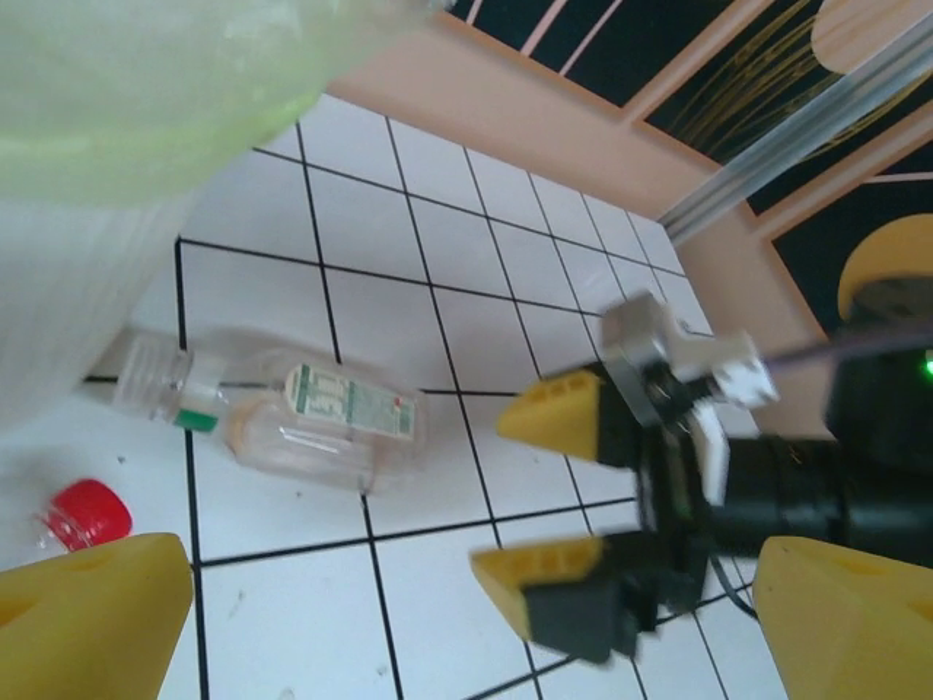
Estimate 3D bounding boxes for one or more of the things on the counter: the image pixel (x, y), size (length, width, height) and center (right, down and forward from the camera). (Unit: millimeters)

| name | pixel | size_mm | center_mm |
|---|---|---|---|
| clear plastic bottle | [283, 411] | [156, 60, 59] | [-103, 36, 314] |

